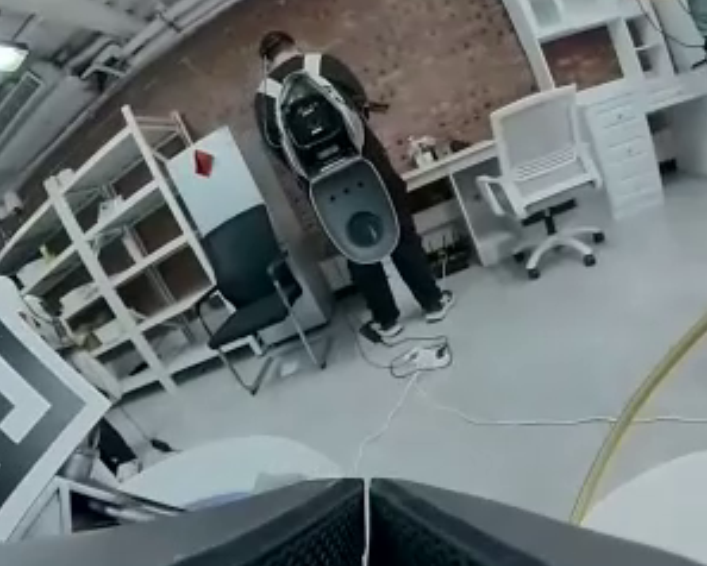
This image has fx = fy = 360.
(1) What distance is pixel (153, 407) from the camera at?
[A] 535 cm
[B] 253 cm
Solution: B
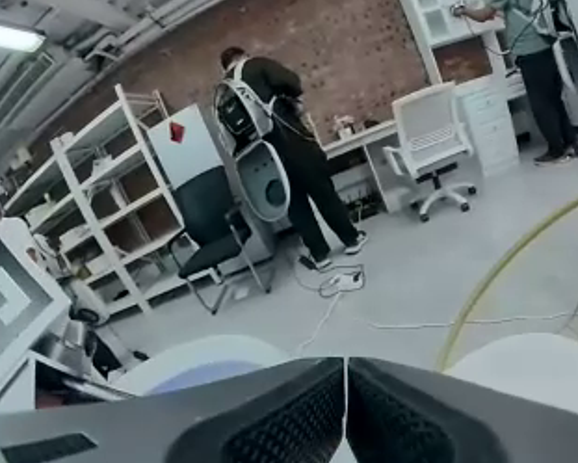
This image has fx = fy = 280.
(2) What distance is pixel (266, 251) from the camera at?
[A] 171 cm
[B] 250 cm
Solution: B
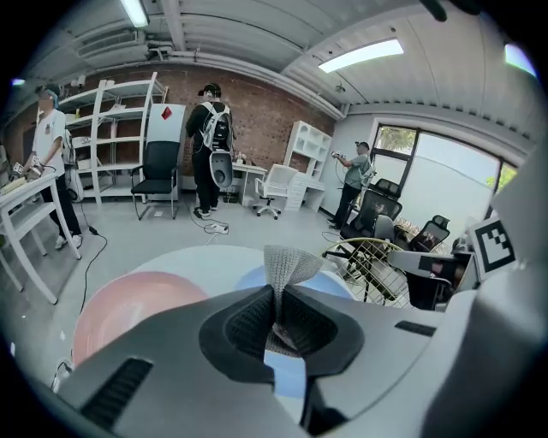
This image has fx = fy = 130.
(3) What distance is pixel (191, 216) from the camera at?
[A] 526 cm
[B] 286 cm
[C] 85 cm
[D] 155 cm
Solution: D
